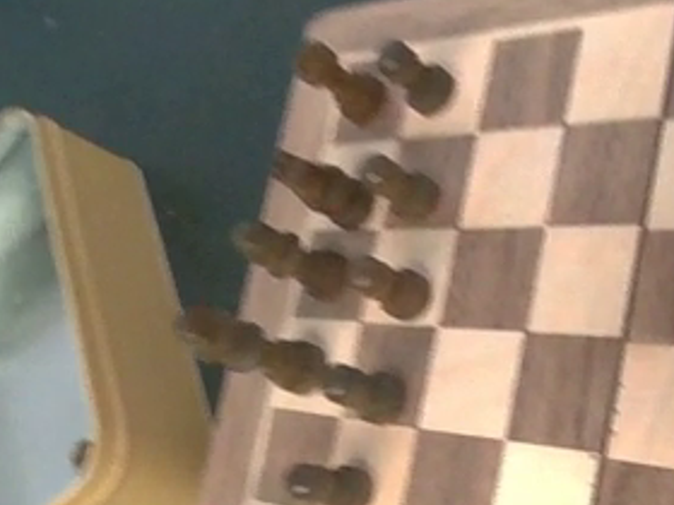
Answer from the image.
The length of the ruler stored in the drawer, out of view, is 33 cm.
Is distance camera to pixel (405, 330) smaller than 10 centimeters? Reply YES or NO.
Answer: NO.
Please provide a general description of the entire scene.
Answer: The photo shows part of a chequered wooden board with several dark brown chess pieces standing along its left side. To the left is a yellowish-tan object with a raised edge and a paler interior. Both rest on a dark blue-green surface, and the image is somewhat blurred.
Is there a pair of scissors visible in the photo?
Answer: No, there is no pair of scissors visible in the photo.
Between the board at (663, 426) and pixel (412, 208), which is nearer the lens? Reply in plain English.
Answer: For pixel (412, 208) versus the board at (663, 426), closer to the camera is the board at (663, 426).
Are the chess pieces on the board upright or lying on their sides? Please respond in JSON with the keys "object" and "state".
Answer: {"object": "chess pieces", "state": "upright"}
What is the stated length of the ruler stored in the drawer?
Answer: 33 cm
Estimate depth: pixel (537, 309). [centimeters] Round it. Reply in plain English.
Answer: The z-distance from the camera to pixel (537, 309) is 26 centimeters.
